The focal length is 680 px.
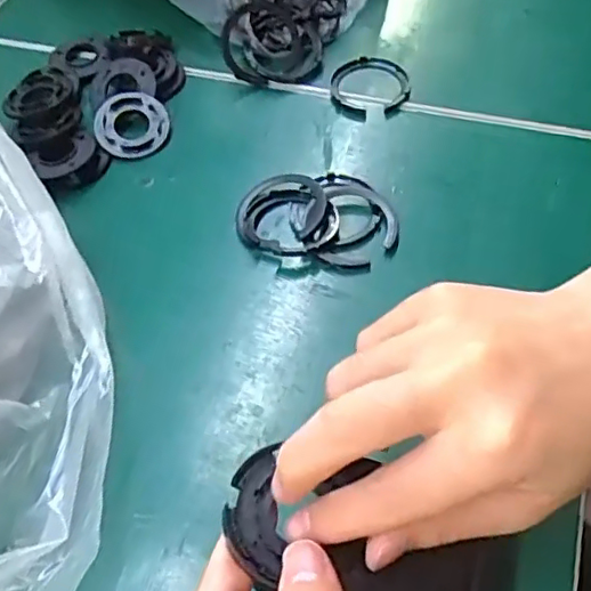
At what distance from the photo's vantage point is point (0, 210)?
33.6cm

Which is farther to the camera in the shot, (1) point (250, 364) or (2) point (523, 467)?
(1) point (250, 364)

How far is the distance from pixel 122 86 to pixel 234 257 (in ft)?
0.501

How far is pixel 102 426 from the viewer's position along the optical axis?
0.971ft

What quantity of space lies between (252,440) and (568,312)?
14.7 centimetres

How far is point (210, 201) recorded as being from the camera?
39.0cm

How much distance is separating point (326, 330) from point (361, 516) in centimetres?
12.6

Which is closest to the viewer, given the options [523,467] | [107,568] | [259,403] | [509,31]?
[523,467]

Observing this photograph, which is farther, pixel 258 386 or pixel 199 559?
pixel 258 386

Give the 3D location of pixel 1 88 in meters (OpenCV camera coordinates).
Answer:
(-0.208, -0.147, 0.483)

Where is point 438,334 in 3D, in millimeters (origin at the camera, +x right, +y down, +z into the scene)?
(48, 13, 227)

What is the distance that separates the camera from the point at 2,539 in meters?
0.278

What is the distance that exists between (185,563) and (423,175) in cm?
24.3

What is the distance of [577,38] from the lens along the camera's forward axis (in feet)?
1.540

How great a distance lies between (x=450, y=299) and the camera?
0.243m

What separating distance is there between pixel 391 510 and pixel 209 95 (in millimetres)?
312

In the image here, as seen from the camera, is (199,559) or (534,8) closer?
(199,559)

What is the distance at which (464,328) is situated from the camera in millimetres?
225

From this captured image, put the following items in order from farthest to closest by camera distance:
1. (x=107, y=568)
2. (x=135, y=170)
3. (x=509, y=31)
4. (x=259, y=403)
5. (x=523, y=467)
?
(x=509, y=31)
(x=135, y=170)
(x=259, y=403)
(x=107, y=568)
(x=523, y=467)

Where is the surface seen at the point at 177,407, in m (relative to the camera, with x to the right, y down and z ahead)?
(-0.055, 0.052, 0.319)

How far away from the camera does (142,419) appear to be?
31.4 centimetres

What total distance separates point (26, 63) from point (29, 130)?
9.8 cm

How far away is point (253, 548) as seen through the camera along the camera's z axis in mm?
231
